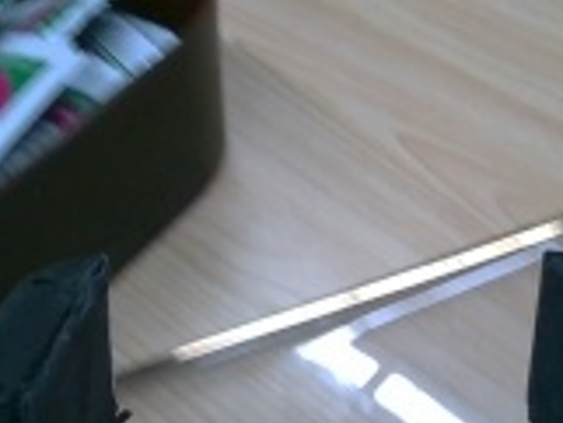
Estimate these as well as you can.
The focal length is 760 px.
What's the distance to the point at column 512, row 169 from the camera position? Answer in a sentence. The range from the camera to the point at column 512, row 169 is 253 millimetres.
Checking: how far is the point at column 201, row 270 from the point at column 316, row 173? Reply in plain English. Straight-line distance, the point at column 201, row 270 to the point at column 316, row 173: 53 millimetres.
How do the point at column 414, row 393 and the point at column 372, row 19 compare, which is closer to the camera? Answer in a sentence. For the point at column 414, row 393 versus the point at column 372, row 19, closer to the camera is the point at column 414, row 393.
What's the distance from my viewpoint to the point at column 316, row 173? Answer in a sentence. The point at column 316, row 173 lies at roughly 251 millimetres from the camera.
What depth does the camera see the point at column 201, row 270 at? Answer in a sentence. The camera is separated from the point at column 201, row 270 by 226 millimetres.
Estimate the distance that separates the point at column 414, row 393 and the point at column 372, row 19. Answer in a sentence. The point at column 414, row 393 and the point at column 372, row 19 are 158 millimetres apart.
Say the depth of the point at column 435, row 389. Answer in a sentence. From the lens, the point at column 435, row 389 is about 203 millimetres away.
